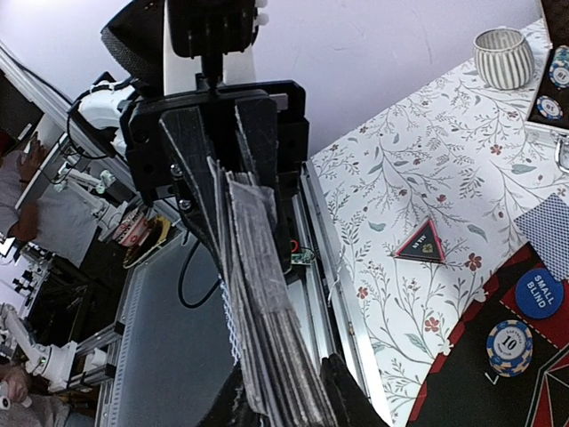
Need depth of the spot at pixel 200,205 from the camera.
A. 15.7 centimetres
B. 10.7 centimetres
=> B. 10.7 centimetres
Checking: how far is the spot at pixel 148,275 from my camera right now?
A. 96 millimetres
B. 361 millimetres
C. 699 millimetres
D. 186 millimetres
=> C. 699 millimetres
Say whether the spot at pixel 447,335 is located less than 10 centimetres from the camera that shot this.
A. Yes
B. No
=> B. No
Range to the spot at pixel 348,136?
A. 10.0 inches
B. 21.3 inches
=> B. 21.3 inches
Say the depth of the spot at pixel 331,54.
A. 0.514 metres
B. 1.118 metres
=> A. 0.514 metres
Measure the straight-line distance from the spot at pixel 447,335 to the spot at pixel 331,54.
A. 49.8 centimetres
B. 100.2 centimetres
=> A. 49.8 centimetres
